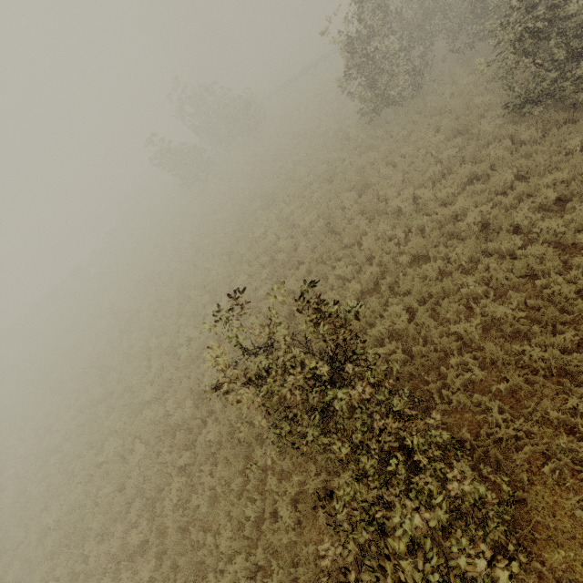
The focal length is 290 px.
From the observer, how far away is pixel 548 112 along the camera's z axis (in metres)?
8.92

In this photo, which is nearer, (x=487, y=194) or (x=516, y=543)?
(x=516, y=543)

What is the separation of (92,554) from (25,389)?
58.2 ft

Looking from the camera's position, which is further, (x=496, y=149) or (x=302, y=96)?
(x=302, y=96)

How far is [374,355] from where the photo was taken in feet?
16.5

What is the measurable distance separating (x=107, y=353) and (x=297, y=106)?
24.0 meters

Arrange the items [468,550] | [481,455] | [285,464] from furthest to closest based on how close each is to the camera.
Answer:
[285,464] > [481,455] > [468,550]

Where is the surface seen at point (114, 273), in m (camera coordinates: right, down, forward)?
(-15.37, -1.54, 25.28)

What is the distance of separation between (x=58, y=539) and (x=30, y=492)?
5.04 m

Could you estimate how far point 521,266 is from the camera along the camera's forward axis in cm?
686

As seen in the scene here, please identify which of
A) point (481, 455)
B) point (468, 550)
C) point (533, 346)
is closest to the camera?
point (468, 550)

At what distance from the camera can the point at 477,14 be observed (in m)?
12.2

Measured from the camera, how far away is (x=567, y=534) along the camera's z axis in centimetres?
420

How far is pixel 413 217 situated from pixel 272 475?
9.05 meters

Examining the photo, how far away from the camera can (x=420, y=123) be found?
1328cm

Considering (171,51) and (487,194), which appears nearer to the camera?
(487,194)

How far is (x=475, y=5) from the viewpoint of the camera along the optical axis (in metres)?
12.7

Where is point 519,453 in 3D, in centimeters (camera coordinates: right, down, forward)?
(386, 274, 493)

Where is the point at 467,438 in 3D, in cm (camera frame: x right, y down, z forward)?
(339, 283, 561)

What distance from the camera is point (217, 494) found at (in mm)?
7836
